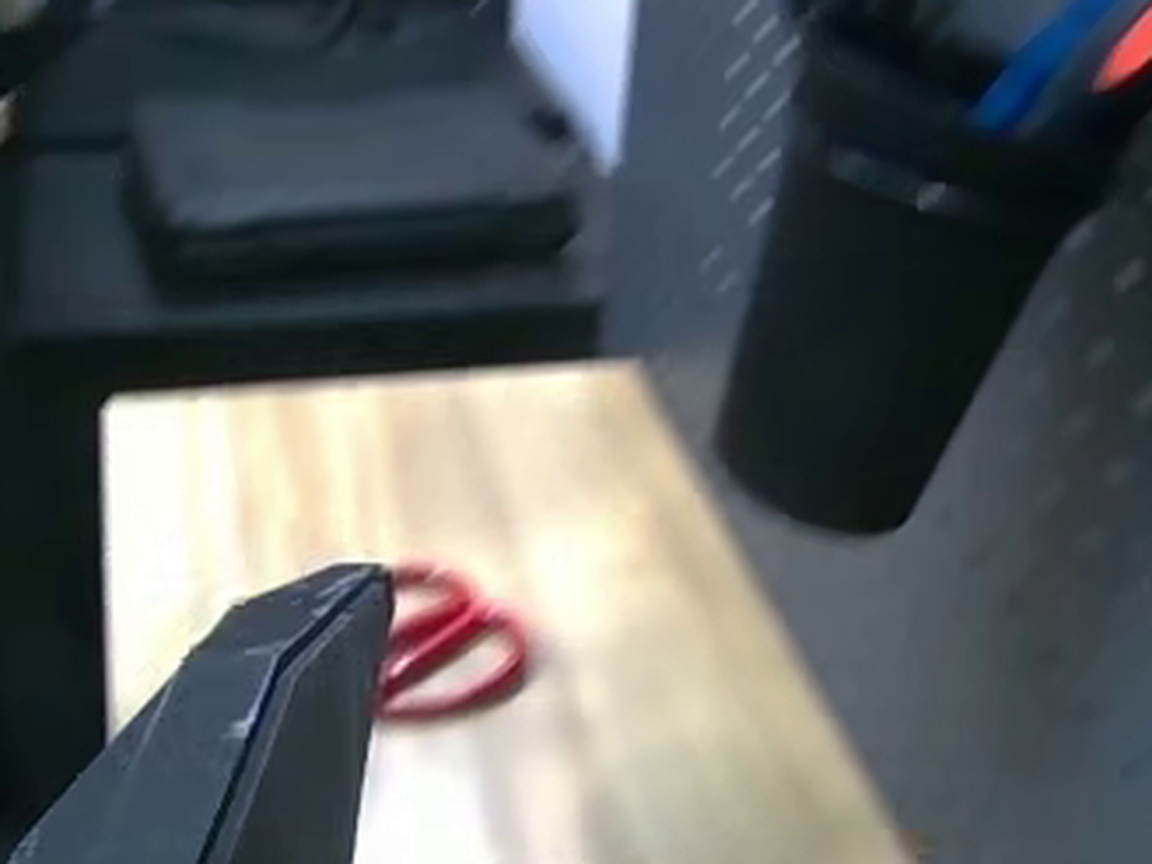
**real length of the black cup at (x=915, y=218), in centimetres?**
13.0 centimetres

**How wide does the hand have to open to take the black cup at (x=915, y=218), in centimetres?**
6.3 centimetres

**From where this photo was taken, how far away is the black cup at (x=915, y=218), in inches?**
12.3 inches

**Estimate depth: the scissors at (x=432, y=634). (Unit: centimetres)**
61.1 centimetres

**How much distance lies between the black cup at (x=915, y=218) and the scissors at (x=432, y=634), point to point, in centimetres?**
35.7 centimetres

